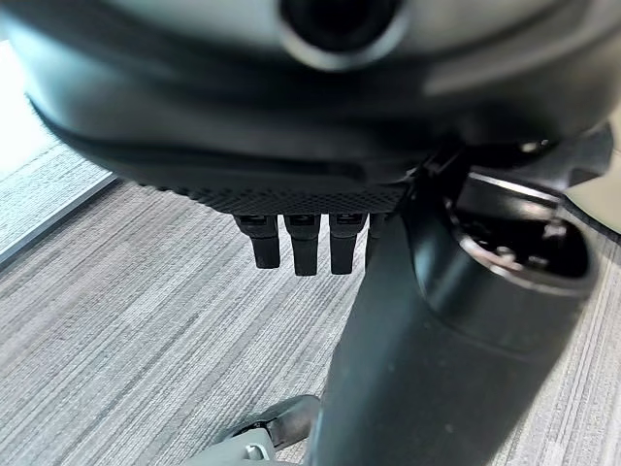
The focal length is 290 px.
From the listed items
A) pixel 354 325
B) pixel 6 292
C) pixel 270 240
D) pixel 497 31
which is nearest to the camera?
pixel 497 31

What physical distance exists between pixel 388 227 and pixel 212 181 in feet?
0.134

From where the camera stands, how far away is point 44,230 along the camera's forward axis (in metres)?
0.565

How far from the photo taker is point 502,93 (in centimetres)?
4.7

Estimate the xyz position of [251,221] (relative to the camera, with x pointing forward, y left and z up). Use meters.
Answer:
(0.134, 0.033, 0.010)

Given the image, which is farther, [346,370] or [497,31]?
[346,370]

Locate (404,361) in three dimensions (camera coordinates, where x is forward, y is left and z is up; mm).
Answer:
(62, -17, -25)

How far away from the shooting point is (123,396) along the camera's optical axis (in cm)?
51.1

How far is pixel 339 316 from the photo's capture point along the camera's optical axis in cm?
62.0

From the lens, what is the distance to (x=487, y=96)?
0.156 ft

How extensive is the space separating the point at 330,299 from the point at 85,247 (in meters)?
0.494

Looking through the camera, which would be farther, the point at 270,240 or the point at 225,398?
the point at 225,398

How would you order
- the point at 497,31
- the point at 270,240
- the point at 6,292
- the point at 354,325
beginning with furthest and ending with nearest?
the point at 6,292, the point at 270,240, the point at 354,325, the point at 497,31

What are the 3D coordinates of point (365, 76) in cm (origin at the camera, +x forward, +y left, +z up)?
(4.7, -0.6, 2.7)

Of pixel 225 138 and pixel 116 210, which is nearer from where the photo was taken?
pixel 225 138

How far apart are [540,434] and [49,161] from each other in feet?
3.935

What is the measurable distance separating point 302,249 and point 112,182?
2.095 feet

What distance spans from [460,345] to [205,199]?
67 mm

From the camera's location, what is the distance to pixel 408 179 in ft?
0.215

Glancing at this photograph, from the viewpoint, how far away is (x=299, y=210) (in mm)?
87

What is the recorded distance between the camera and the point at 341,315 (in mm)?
621

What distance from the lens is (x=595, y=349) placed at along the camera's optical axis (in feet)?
2.202

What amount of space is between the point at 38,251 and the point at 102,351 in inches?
9.20
